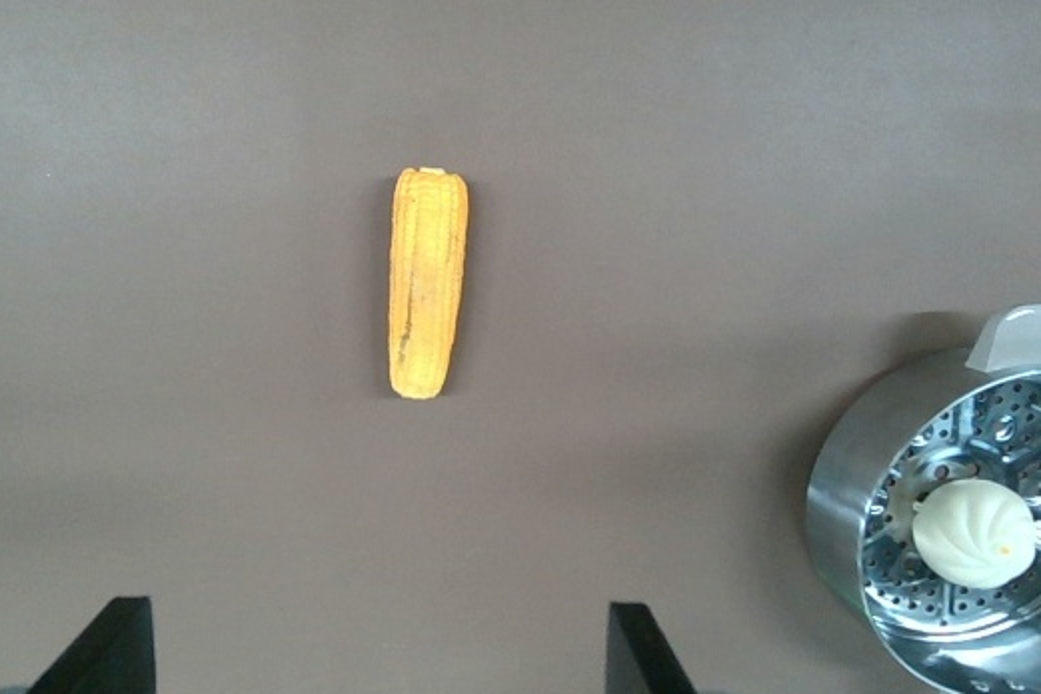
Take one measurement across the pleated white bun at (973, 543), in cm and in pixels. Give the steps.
True size ≈ 7.9 cm
Edges: (973, 479), (973, 589)
Size in the image = 589 − 479 = 110 px
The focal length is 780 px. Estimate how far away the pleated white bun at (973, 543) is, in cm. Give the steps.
Depth = focal length × true size ÷ size in the image = 780 × 7.9 ÷ 110 = 56.0 cm
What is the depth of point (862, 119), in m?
0.533
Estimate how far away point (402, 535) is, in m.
0.586
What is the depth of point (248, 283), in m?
0.550
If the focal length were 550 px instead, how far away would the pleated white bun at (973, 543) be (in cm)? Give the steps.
Depth = focal length × true size ÷ size in the image = 550 × 7.9 ÷ 110 = 39.5 cm
